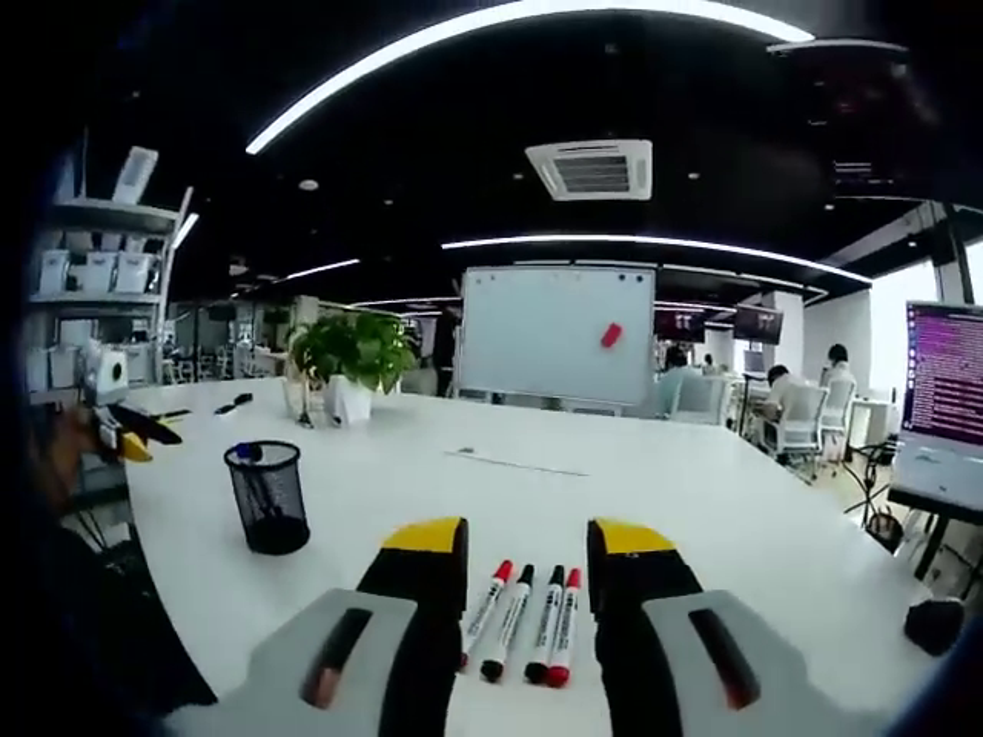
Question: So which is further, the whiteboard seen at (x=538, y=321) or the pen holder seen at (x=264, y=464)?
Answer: the whiteboard

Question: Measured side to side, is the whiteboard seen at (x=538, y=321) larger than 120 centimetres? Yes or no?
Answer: no

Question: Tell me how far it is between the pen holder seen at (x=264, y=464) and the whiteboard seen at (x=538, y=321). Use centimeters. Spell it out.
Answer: one hundred thirty-three centimetres

